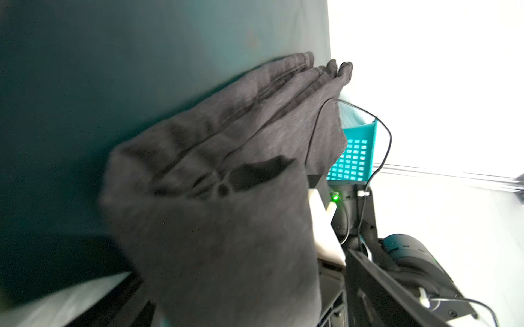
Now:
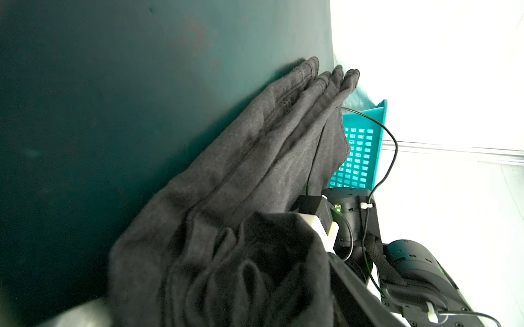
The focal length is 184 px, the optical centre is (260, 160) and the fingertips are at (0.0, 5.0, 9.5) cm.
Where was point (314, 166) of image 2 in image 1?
[310, 151]
